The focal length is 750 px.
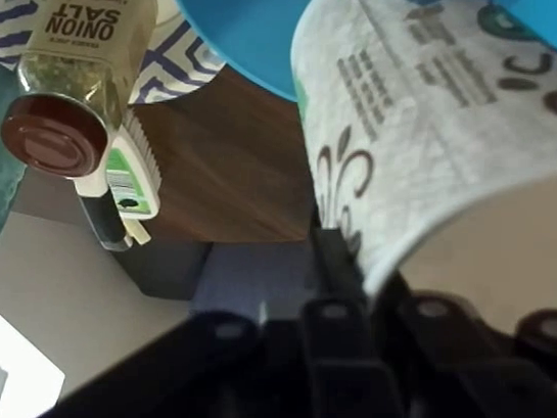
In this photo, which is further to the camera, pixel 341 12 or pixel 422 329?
pixel 341 12

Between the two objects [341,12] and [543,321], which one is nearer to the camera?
[543,321]

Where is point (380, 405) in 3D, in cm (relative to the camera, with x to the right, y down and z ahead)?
(1.3, 2.5, 9.7)

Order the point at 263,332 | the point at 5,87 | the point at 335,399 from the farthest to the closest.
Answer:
the point at 5,87
the point at 263,332
the point at 335,399

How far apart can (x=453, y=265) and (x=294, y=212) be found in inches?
13.01

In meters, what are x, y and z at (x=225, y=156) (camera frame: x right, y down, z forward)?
(-0.035, -0.034, 0.491)

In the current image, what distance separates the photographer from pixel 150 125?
474mm

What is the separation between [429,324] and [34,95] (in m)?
0.231

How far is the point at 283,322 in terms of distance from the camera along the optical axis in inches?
5.24

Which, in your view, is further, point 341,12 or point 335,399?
point 341,12

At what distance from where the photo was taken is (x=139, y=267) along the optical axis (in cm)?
160.0

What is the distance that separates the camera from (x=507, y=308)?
0.201m

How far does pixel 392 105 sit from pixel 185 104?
1.008 feet

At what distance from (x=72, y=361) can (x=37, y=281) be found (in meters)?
0.187

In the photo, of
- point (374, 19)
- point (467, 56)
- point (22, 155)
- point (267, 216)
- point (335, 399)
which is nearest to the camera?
point (335, 399)

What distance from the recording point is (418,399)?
0.391 ft

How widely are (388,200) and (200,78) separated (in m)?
0.244

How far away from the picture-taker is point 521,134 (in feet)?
0.447

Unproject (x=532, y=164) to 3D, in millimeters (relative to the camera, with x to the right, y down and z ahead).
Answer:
(42, -8, 129)

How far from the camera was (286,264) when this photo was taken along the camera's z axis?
140.7 cm

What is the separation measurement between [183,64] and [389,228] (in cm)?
25.9

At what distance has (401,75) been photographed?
0.164 metres

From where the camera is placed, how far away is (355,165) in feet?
0.524
